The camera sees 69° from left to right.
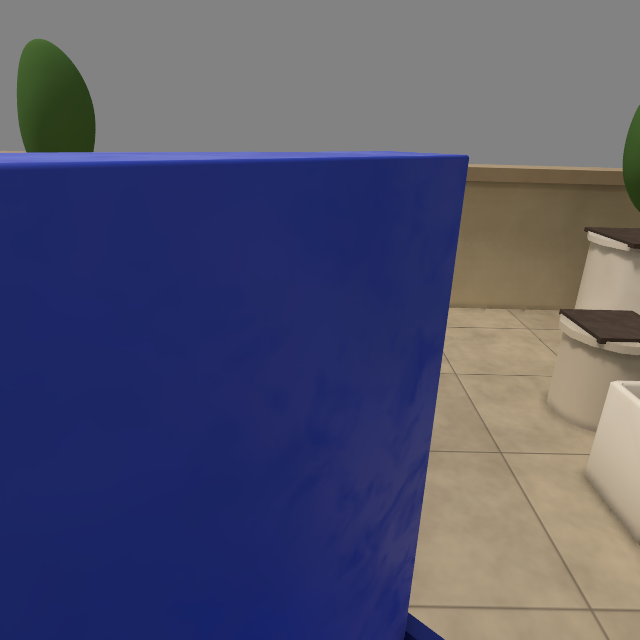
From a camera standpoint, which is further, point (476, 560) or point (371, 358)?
point (476, 560)

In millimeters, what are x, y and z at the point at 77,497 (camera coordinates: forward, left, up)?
(150, 78, -57)

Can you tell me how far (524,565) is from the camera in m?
1.234

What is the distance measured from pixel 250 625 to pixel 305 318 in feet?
0.547

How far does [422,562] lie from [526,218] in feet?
7.668

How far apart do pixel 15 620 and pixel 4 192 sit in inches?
5.10

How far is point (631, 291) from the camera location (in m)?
2.393

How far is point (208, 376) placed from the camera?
178mm

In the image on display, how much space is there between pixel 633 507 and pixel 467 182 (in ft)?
6.663

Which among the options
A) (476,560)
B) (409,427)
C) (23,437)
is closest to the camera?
(23,437)

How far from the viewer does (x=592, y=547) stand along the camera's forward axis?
129.5 cm

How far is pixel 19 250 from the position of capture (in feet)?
0.393

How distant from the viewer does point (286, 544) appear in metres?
0.251

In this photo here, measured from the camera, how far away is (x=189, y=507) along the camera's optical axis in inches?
7.44

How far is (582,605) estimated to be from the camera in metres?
1.131

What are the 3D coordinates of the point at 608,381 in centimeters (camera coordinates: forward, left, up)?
(173.7, -107.2, -22.8)

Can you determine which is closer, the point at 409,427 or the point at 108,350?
the point at 108,350

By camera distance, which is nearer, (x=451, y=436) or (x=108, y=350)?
(x=108, y=350)

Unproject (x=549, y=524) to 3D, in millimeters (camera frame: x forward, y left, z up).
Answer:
(1369, -672, -599)

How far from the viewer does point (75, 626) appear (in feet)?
0.534

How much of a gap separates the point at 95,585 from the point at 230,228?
0.442 ft

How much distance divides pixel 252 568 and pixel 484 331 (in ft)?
8.889

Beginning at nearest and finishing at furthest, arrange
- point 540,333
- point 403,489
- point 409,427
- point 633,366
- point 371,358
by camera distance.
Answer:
1. point 371,358
2. point 409,427
3. point 403,489
4. point 633,366
5. point 540,333
